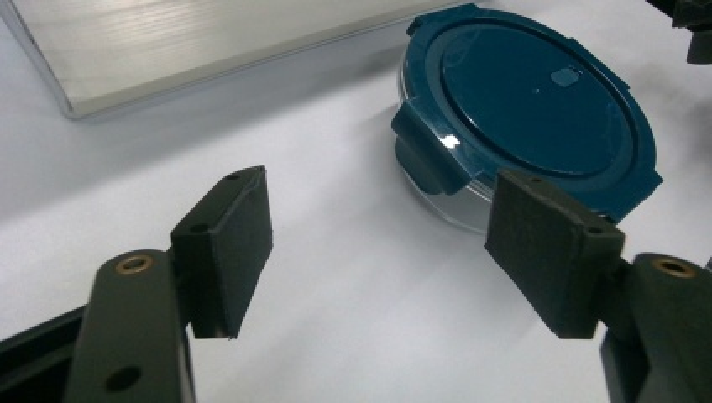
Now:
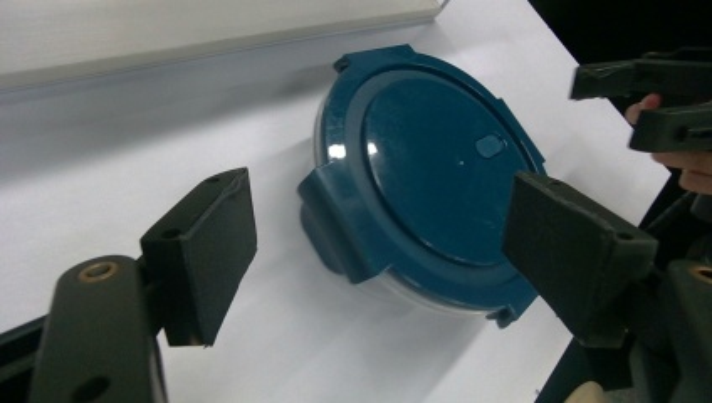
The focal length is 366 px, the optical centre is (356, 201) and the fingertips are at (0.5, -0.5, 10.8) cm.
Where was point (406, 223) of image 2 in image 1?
[494, 141]
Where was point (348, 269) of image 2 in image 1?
[444, 183]
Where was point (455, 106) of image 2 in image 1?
[525, 47]
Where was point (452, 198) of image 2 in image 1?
[534, 120]
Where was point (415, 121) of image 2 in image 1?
[488, 62]
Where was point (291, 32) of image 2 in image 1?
[365, 22]
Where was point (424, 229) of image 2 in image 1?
[511, 146]
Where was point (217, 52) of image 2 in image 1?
[305, 47]
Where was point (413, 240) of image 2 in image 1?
[503, 156]
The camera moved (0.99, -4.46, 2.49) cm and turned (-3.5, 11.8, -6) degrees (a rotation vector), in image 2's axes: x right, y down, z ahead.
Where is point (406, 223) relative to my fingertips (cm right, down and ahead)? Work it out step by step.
Match in image 1: (494, 141)
Lens distortion: small
With the camera's turn undone = (494, 141) rotated by (3.5, -11.8, 6) degrees = (420, 132)
Disparity in y = 132 - 223 = -91 px
Pixels from centre = 132 - 201 = -69 px
Depth = (focal length × move down - pixels from centre × move ahead) / disparity = (366 × (-4.46) - (-69) × 2.49) / (-91) = (-1632.36 - (-171.81)) / (-91) = -1460.55 / (-91) = 16.1 cm
Right of the camera = (x - centre x) × depth / focal length = (406 - 356) × 16.1 / 366 = 2.2 cm
Down from the camera = (y - centre y) × depth / focal length = (223 - 201) × 16.1 / 366 = 1.0 cm
From the fingertips = (right, down, depth) - fingertips = (2.2, 1.0, 16.1) - (0.5, -0.5, 10.8) = (1.7, 1.5, 5.3) cm
Between the fingers? no
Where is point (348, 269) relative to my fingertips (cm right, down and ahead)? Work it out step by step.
Match in image 1: (444, 183)
Lens distortion: small
With the camera's turn undone = (444, 183) rotated by (3.5, -11.8, 6) degrees = (370, 166)
Disparity in y = 166 - 269 = -103 px
Pixels from centre = 166 - 201 = -35 px
Depth = (focal length × move down - pixels from centre × move ahead) / disparity = (366 × (-4.46) - (-35) × 2.49) / (-103) = (-1632.36 - (-87.15)) / (-103) = -1545.21 / (-103) = 15.0 cm
Right of the camera = (x - centre x) × depth / focal length = (348 - 356) × 15.0 / 366 = -0.3 cm
Down from the camera = (y - centre y) × depth / focal length = (269 - 201) × 15.0 / 366 = 2.8 cm
From the fingertips = (right, down, depth) - fingertips = (-0.3, 2.8, 15.0) - (0.5, -0.5, 10.8) = (-0.8, 3.3, 4.2) cm
Between the fingers? no
